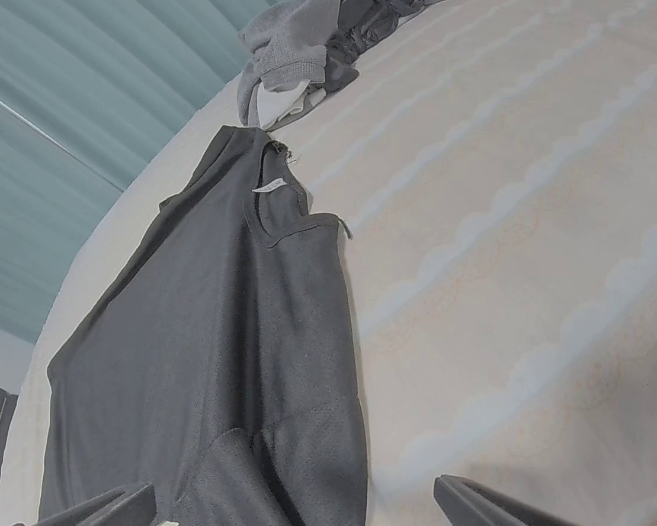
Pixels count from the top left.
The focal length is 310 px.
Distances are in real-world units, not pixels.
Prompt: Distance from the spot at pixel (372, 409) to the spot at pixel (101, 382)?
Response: Approximately 363 mm.

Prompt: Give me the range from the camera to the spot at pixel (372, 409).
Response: Approximately 135 mm.

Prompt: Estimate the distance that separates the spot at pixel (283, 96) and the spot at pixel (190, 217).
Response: Approximately 206 mm.

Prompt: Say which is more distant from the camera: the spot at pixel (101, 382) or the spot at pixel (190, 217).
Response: The spot at pixel (190, 217).

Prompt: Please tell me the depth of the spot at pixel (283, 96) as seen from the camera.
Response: Approximately 389 mm.

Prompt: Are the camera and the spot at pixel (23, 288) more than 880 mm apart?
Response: Yep.

